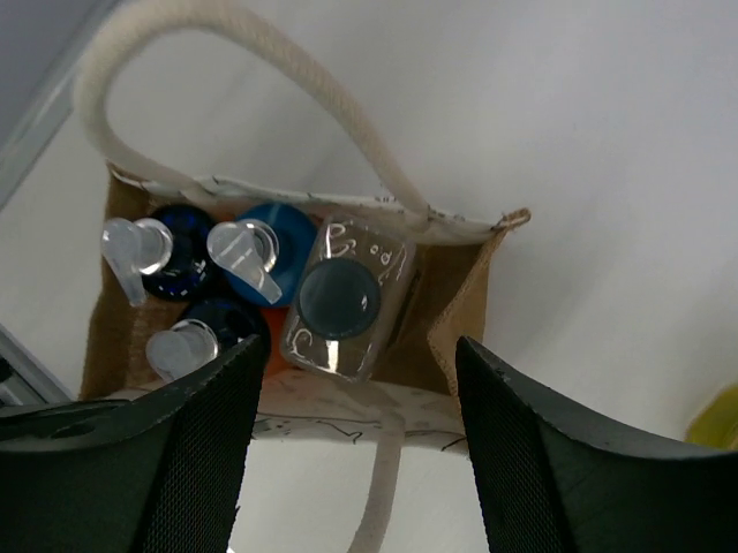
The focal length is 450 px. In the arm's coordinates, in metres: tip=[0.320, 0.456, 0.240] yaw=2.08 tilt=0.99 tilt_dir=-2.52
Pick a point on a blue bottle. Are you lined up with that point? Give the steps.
Blue bottle: at (277, 236)
Where the gripper would land if lowered straight down: (376, 338)
Gap right in the image ≈ -0.051 m
Gap up in the image ≈ 0.049 m
Image right, in the arm's axes = (cos(yaw), sin(yaw)) = (cos(2.08), sin(2.08)) = (-0.487, 0.873)
Image up, in the arm's axes = (-sin(yaw), cos(yaw)) = (-0.873, -0.487)
Move = gap right × image right + gap up × image up = -0.051 × (-0.487, 0.873) + 0.049 × (-0.873, -0.487) = (-0.018, -0.068) m
Target = tip + move = (0.320, 0.456) + (-0.018, -0.068) = (0.302, 0.388) m
Distance to move = √((-0.018)² + (-0.068)²) = 0.070 m
Lined up (within 0.02 m)? 0.070 ≥ 0.02, so no
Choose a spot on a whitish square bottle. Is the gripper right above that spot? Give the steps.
Whitish square bottle: at (344, 301)
Where the gripper would land if lowered straight down: (376, 338)
Gap right in the image ≈ -0.011 m
Gap up in the image ≈ 0.015 m
Image right, in the arm's axes = (cos(yaw), sin(yaw)) = (cos(2.08), sin(2.08)) = (-0.487, 0.873)
Image up, in the arm's axes = (-sin(yaw), cos(yaw)) = (-0.873, -0.487)
Move = gap right × image right + gap up × image up = -0.011 × (-0.487, 0.873) + 0.015 × (-0.873, -0.487) = (-0.008, -0.017) m
Target = tip + move = (0.320, 0.456) + (-0.008, -0.017) = (0.312, 0.439) m
Distance to move = √((-0.008)² + (-0.017)²) = 0.019 m
Lined up (within 0.02 m)? 0.019 < 0.02, so yes
